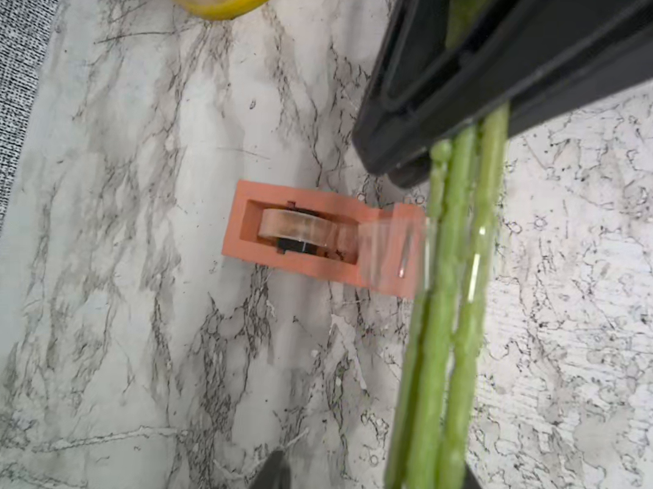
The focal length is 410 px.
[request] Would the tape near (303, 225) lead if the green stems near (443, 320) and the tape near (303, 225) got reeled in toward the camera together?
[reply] no
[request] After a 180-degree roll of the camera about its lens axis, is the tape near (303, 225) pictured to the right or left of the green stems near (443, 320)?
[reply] right
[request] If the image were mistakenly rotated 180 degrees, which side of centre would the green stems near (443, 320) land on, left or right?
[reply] left
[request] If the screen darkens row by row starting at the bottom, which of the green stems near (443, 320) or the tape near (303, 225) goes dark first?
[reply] the green stems
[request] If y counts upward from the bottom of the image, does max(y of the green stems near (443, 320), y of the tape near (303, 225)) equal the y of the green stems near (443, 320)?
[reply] no
